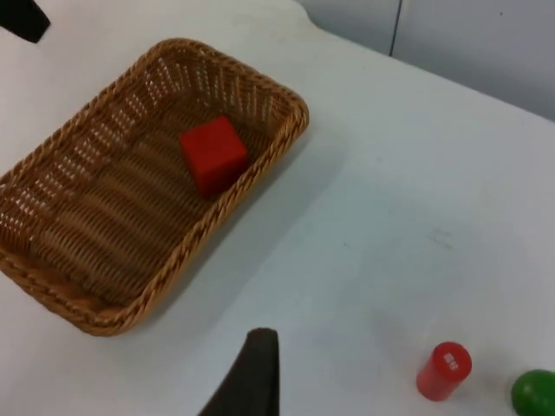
1. Determine whether the spot at <419, 255> is positioned at a distance of less than 80 centimetres from the camera.
yes
2. Checking: how far is the spot at <299, 377> from my camera right now? No need to be exact.
45 centimetres
3. Camera-to-spot at <416, 209> range? No need to be exact.
53 centimetres
4. The spot at <32, 248> — depth? No need to be exact.
51 centimetres
5. What's the distance from my viewpoint to the spot at <258, 208>? No need to be exact.
54 centimetres
